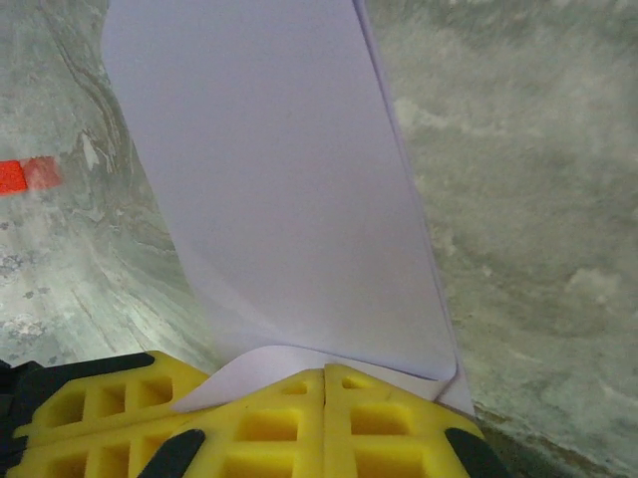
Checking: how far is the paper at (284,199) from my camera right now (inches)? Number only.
3.5

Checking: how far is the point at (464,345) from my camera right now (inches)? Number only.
2.6

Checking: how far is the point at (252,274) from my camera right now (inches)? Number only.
4.3

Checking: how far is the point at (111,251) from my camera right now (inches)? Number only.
8.5

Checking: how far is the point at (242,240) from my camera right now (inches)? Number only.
4.2

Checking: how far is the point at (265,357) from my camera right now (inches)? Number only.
4.4

